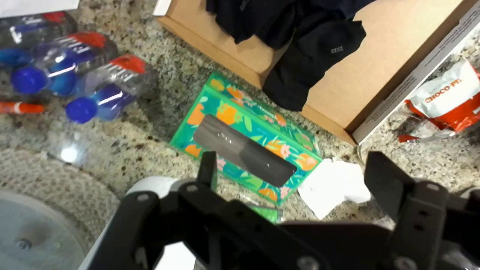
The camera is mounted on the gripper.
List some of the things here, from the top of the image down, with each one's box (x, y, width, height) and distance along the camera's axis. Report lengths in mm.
- cardboard box: [154, 0, 325, 144]; 440 mm
- plastic water bottle: [0, 12, 77, 57]; 356 mm
- black sock: [262, 20, 104, 91]; 442 mm
- plastic water bottle: [11, 32, 107, 64]; 355 mm
- plastic water bottle: [66, 54, 87, 69]; 375 mm
- red snack wrapper: [398, 58, 82, 84]; 446 mm
- green floral tissue box: [170, 73, 152, 133]; 434 mm
- orange marker: [0, 102, 44, 12]; 396 mm
- round woven placemat: [0, 149, 119, 99]; 485 mm
- white tissue: [298, 159, 73, 60]; 572 mm

